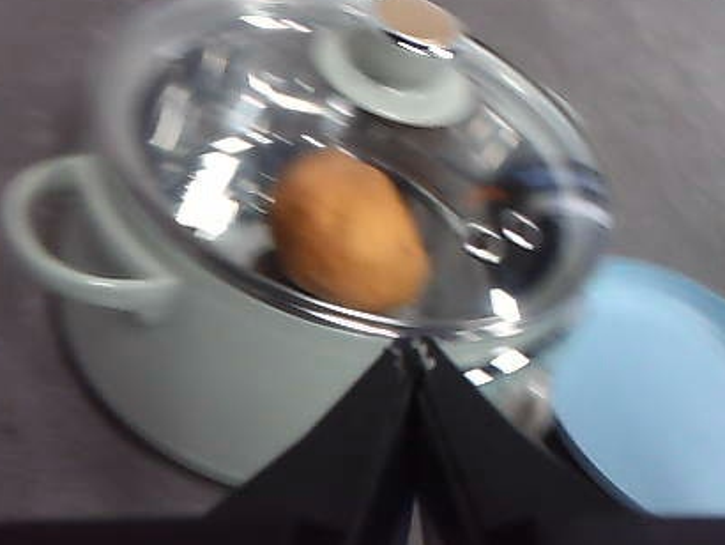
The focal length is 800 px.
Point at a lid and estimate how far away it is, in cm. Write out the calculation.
Location: (184, 92)
Endpoints: (123, 26), (581, 281)
Span in pixels = sqrt((581 - 123)^2 + (281 - 26)^2) = 524 px
Real span ≈ 22.4 cm
Distance = focal length * real span / span in pixels = 800 * 22.4 / 524 = 34.2 cm
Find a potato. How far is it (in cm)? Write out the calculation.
Location: (347, 234)
Endpoints: (274, 197), (429, 271)
Span in pixels = sqrt((429 - 274)^2 + (271 - 197)^2) = 172 px
Real span ≈ 8.4 cm
Distance = focal length * real span / span in pixels = 800 * 8.4 / 172 = 39.1 cm
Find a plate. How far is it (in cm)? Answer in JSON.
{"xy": [679, 404], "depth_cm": 49.1}
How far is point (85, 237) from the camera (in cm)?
31.4
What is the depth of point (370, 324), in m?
0.279
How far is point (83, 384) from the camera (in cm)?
37.6
